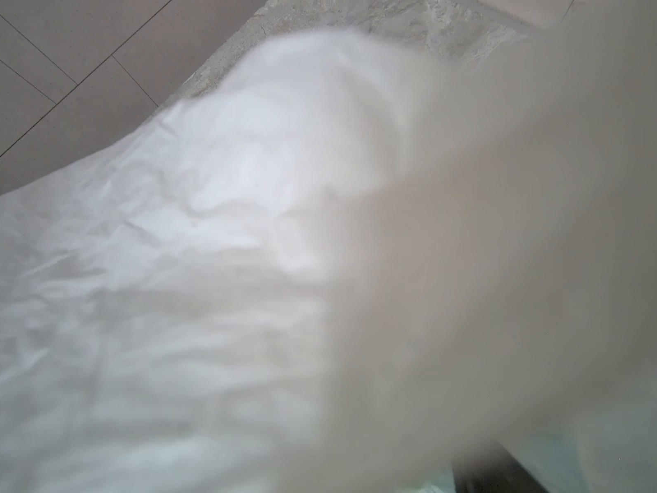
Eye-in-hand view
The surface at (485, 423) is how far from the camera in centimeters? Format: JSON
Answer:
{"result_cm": 15.2}
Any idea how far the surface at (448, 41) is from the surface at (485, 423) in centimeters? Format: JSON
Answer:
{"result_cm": 40.3}
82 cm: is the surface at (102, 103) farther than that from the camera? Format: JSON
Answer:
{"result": false}
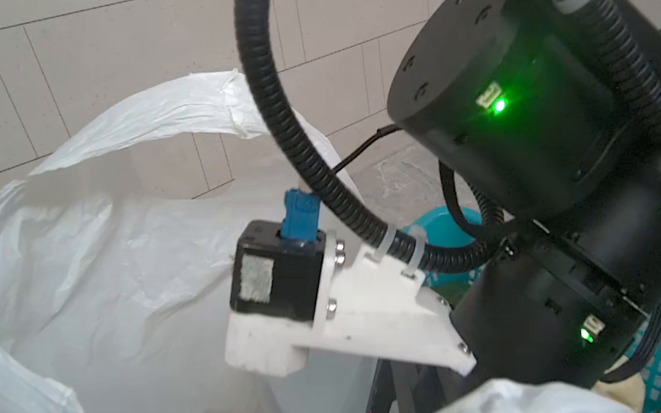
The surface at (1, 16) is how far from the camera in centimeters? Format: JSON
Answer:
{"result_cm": 52.2}
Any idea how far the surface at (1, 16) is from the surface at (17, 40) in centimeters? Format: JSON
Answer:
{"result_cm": 2.5}
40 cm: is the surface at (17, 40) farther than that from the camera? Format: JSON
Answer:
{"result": true}
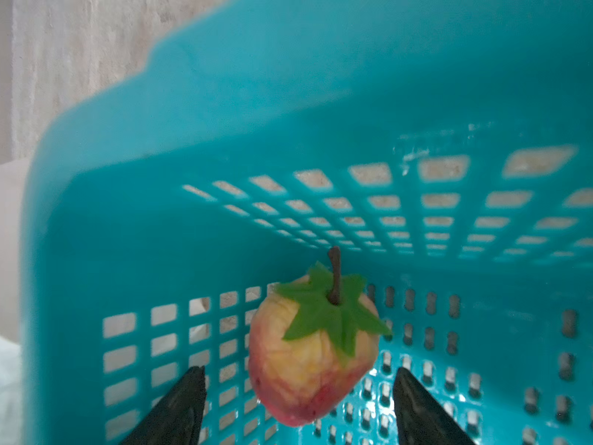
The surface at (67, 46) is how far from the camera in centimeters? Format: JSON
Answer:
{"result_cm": 31.2}
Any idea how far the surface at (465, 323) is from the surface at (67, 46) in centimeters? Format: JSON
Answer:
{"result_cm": 46.5}
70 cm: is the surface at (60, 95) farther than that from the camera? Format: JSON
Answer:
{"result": false}
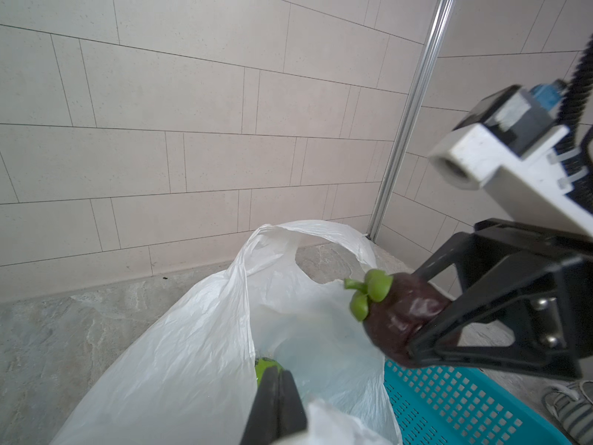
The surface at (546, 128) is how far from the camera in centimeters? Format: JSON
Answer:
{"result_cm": 15.8}
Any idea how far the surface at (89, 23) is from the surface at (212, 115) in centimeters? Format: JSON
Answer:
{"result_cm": 23.3}
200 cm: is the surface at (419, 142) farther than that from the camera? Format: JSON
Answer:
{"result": false}
